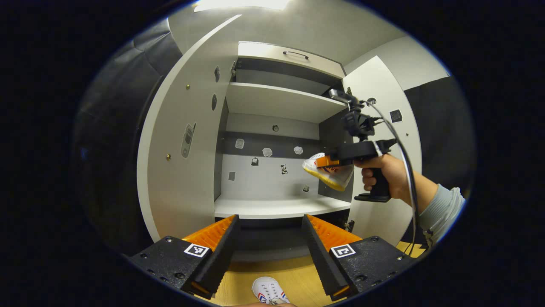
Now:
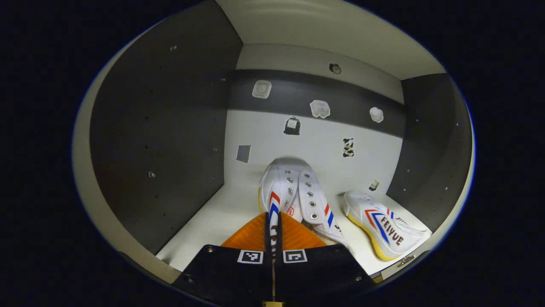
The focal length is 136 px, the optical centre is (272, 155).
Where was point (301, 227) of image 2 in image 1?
moved
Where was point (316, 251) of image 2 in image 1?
on the gripper
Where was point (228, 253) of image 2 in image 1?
on the gripper
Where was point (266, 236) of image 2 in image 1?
on the gripper
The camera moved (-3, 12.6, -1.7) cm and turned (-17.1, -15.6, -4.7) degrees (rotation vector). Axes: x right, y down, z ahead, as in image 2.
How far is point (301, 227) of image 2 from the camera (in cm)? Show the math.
Match in image 1: it moved, so can't triangulate
Estimated depth ≈ 10.1 cm
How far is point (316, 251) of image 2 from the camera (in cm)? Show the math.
Match in image 1: it moves with the camera, so can't triangulate
Estimated depth ≈ 5.9 cm
